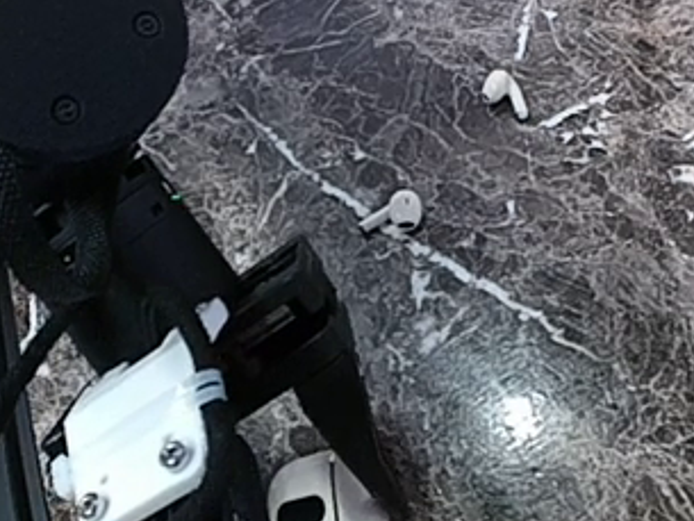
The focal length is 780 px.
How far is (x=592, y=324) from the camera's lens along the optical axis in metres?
0.300

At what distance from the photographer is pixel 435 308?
332 mm

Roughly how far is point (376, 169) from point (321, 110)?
0.224ft

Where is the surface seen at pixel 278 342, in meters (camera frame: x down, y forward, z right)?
(0.024, 0.226, -0.020)

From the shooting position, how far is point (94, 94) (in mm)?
154

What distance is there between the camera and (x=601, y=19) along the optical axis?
40.4 cm

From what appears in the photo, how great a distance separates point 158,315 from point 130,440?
1.95 inches

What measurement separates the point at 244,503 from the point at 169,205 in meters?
0.102

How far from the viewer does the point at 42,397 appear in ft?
1.255

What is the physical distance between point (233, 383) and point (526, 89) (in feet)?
0.805

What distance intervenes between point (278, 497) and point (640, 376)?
14.3 centimetres

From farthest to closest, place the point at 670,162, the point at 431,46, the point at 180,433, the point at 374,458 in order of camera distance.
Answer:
the point at 431,46 > the point at 670,162 > the point at 374,458 > the point at 180,433

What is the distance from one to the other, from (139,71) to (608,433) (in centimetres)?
20.6

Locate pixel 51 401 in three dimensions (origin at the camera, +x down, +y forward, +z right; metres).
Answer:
(0.073, 0.379, -0.152)

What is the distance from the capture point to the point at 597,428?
273 mm

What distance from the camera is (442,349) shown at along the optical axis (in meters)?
0.318

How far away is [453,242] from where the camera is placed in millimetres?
349

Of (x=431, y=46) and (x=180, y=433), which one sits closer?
(x=180, y=433)

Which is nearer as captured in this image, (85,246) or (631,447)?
(85,246)

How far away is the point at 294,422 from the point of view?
32.1 centimetres

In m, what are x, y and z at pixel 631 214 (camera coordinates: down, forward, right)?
(-0.020, 0.323, 0.123)

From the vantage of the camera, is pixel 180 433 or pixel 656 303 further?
pixel 656 303

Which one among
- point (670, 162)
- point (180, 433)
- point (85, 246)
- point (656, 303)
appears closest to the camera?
point (180, 433)
